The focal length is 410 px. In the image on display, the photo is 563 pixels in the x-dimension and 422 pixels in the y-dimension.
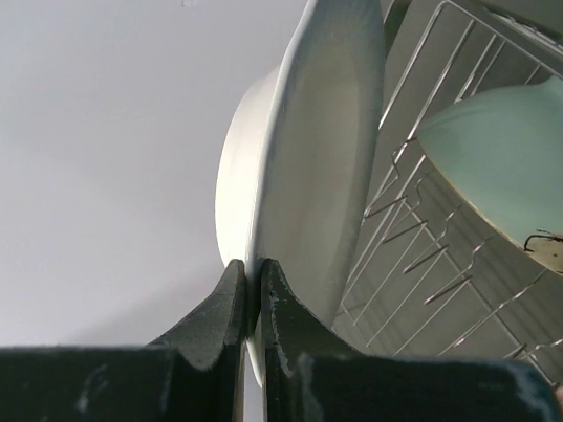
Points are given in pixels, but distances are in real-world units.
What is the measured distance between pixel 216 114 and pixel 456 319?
1.198 ft

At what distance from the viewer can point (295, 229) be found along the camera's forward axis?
0.213m

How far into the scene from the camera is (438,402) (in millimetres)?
32

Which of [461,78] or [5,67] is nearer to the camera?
[461,78]

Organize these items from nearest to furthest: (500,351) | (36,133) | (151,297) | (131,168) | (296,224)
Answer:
(296,224) → (500,351) → (36,133) → (131,168) → (151,297)

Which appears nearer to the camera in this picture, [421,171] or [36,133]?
[421,171]

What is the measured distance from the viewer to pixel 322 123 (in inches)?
8.25

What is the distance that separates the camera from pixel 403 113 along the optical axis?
411 mm

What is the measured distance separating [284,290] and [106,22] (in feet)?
1.312

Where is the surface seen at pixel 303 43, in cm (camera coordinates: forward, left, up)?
(13.2, -0.7, 5.4)

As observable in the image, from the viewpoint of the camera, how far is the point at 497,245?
339 mm

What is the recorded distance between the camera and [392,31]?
40.3 centimetres

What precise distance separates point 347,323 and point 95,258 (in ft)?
1.270

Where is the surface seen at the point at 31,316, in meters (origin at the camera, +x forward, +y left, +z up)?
(0.645, 0.405, -0.172)

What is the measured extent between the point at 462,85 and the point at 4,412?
0.376 meters

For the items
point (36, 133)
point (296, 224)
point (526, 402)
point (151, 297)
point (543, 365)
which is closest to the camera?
point (526, 402)

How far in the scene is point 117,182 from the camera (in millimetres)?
538

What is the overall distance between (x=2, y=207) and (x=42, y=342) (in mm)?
325

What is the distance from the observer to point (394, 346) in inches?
19.21

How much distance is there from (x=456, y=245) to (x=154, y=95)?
1.194 feet

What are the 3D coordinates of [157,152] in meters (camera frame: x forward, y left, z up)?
(0.532, 0.162, 0.077)

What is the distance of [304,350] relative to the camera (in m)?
0.073

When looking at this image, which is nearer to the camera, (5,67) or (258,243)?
(258,243)
